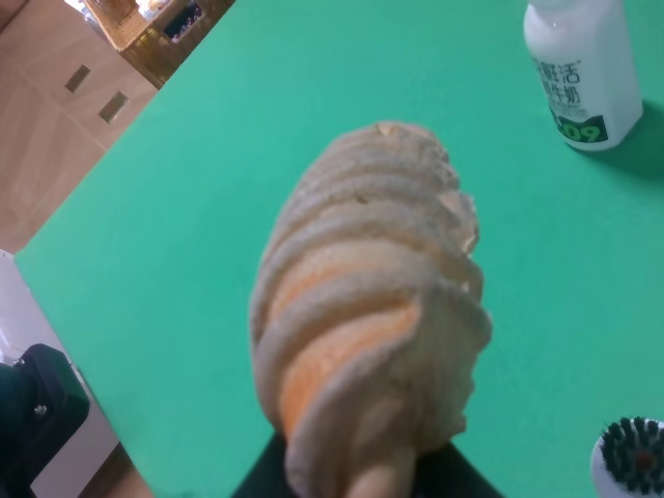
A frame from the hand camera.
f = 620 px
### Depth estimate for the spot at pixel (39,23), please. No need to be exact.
142 in

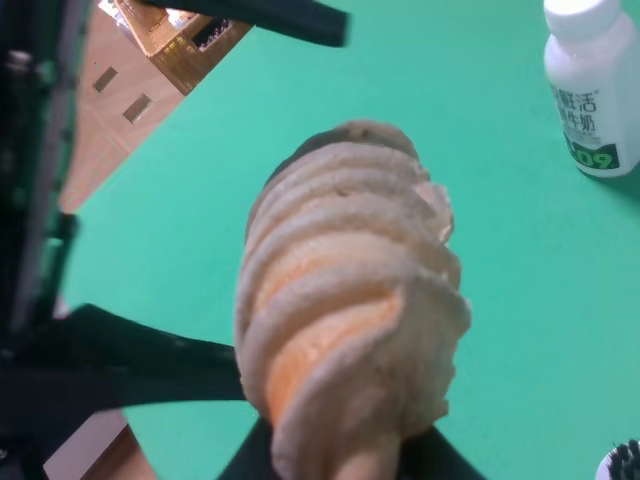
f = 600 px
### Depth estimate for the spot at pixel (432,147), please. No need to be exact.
22 in

